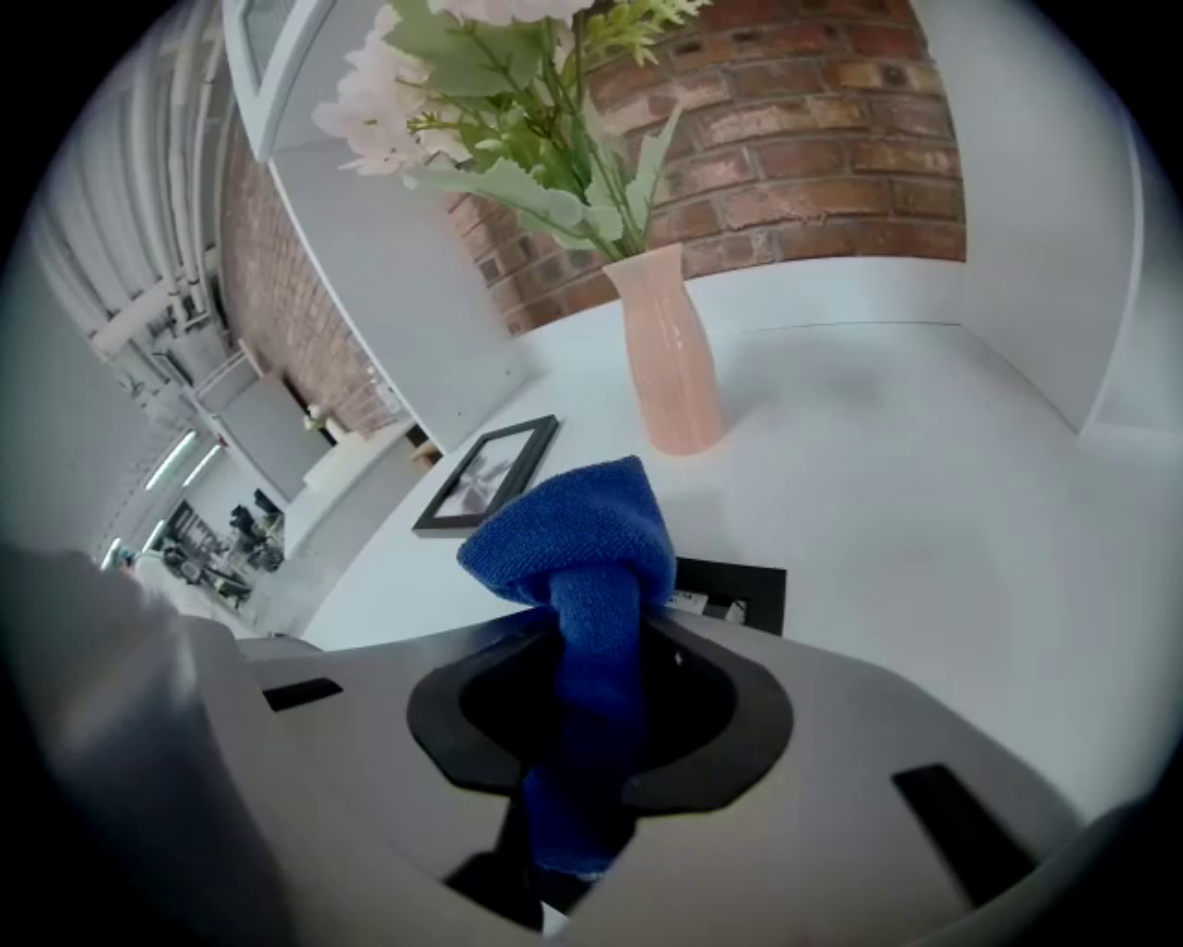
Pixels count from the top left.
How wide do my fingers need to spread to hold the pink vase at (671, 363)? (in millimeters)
roughly 48 mm
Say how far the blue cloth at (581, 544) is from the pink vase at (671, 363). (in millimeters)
roughly 119 mm
